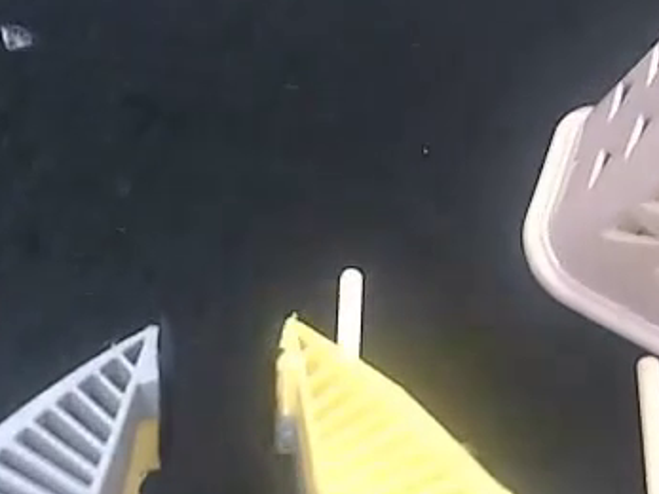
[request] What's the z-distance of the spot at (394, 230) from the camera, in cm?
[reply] 23
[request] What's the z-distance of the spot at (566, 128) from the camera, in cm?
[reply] 27
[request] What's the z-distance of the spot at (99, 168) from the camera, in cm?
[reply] 21
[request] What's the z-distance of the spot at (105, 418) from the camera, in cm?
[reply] 11
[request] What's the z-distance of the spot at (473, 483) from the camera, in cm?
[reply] 10
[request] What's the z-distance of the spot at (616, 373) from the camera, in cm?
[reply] 24
